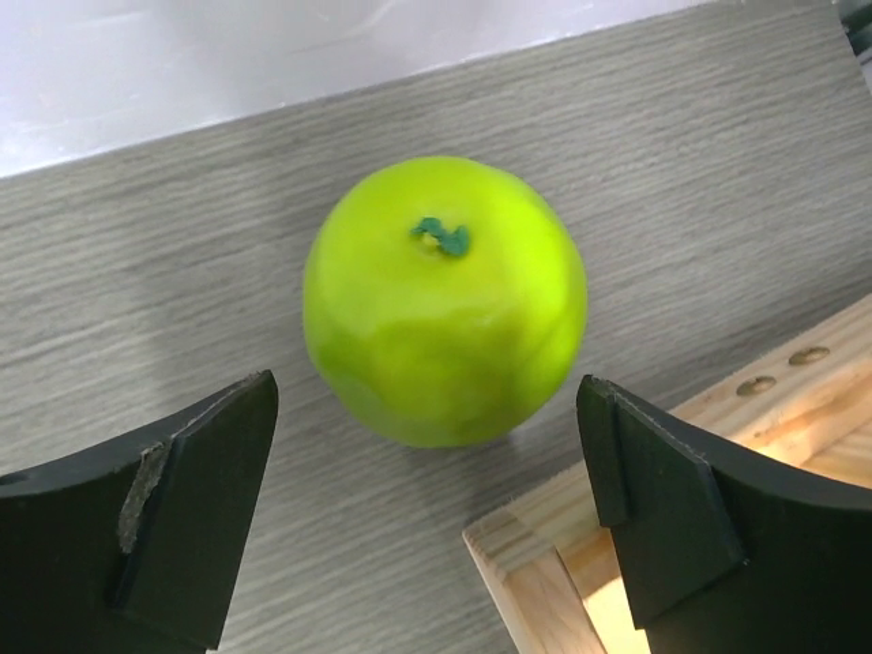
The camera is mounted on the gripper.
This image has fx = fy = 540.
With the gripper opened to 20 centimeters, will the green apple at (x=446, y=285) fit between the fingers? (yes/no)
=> Yes.
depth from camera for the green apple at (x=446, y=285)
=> ~5.2 inches.
